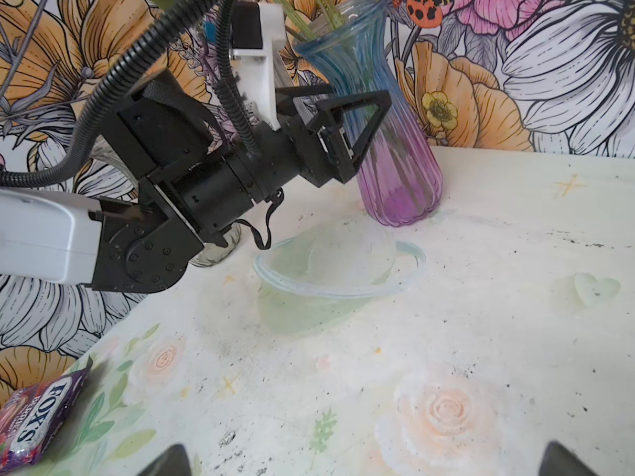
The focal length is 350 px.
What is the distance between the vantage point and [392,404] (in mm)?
289

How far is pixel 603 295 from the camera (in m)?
0.260

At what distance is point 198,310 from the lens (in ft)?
1.745

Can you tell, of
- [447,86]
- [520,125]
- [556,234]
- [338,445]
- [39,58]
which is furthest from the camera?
[39,58]

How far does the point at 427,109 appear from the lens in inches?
21.27

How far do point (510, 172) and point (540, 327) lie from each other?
0.216 metres

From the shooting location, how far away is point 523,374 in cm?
25.1

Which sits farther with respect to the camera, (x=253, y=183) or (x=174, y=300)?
(x=174, y=300)

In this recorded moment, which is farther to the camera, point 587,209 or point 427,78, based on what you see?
point 427,78

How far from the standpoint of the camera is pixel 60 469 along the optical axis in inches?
17.36

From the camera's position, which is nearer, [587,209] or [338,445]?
[338,445]

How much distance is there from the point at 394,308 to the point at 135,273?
235 mm

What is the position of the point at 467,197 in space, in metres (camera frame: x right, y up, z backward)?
(0.189, 0.046, -0.423)

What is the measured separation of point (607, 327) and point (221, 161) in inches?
13.52

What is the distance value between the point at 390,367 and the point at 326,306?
11.7 centimetres

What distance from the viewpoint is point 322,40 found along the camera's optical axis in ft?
1.088

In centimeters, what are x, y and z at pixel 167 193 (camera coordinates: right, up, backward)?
(-12.4, 3.4, -32.0)

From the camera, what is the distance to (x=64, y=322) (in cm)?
64.0

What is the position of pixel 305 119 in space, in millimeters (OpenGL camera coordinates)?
(-8, 98, -326)

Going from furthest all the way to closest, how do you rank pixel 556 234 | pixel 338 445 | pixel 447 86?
pixel 447 86
pixel 556 234
pixel 338 445

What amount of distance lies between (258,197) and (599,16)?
1.181 ft

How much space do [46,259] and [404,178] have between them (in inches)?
13.07

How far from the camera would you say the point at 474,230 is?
37.9 cm
